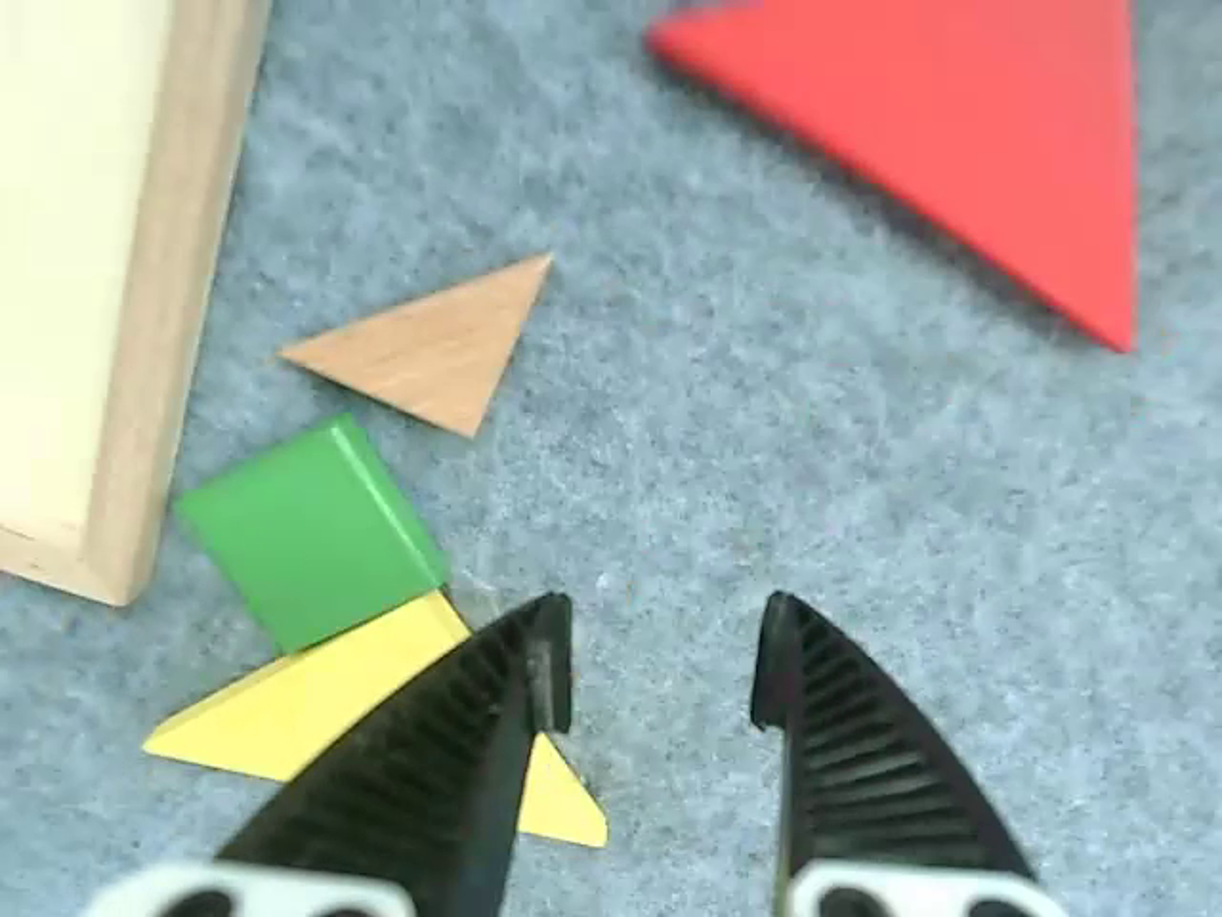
Suppose a sheet of paper hides the photo's right half. Would most of the green square be hidden?
Options: no | yes
Answer:
no
Which edge should a side-to-side scan start from, left or right, if the small tan bare-wood triangle at (430,354) is meant to come after the red triangle at (986,109)?
Options: left | right
Answer:
right
I want a half-size crop that excludes the red triangle at (986,109). Which half do I discard, right or left?
Options: right | left
Answer:
right
In the picture, is moving to the yellow triangle at (273,721) from the centre a move away from or towards the left edge?
Options: towards | away from
Answer:
towards
